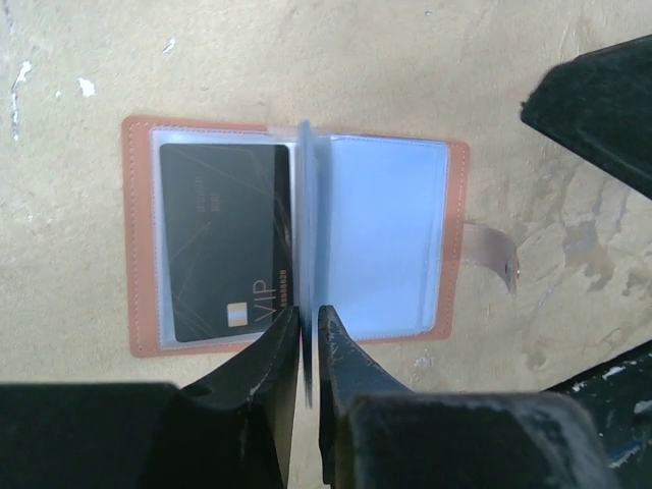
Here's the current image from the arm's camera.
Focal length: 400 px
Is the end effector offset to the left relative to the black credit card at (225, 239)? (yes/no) no
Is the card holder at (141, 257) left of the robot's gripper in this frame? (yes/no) yes
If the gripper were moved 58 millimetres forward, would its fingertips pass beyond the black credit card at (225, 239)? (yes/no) yes
